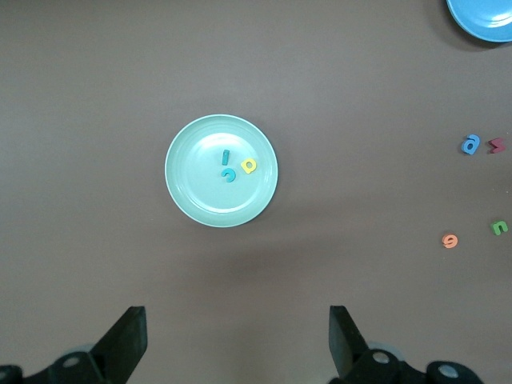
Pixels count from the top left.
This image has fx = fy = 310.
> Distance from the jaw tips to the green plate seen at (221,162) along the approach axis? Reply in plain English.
Around 40.2 cm to go.
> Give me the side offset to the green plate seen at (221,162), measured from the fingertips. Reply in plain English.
It comes to 5.7 cm left.
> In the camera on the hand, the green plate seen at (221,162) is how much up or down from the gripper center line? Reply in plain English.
Shift 8.7 cm up to line up.
